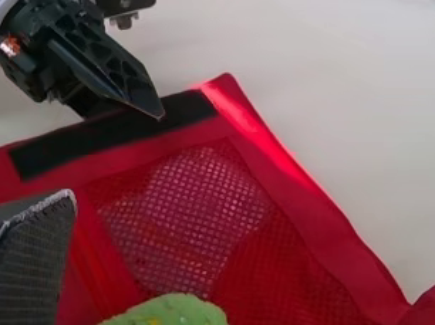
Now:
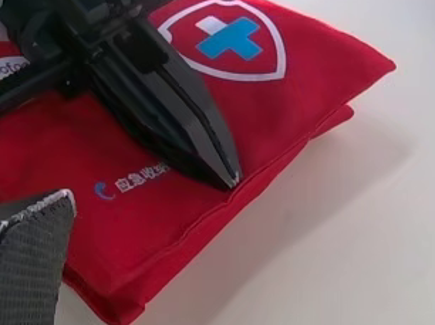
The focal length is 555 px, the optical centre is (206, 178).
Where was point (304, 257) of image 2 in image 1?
out of view
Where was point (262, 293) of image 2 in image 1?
out of view
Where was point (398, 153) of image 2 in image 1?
out of view
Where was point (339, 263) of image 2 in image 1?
out of view
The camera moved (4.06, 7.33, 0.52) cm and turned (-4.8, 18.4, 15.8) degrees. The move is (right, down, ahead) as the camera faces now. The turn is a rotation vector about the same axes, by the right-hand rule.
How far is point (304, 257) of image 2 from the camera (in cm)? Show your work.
In image 1: out of view, so can't triangulate
Depth ≈ 23.1 cm
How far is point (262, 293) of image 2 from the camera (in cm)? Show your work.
In image 1: out of view, so can't triangulate
Depth ≈ 21.7 cm
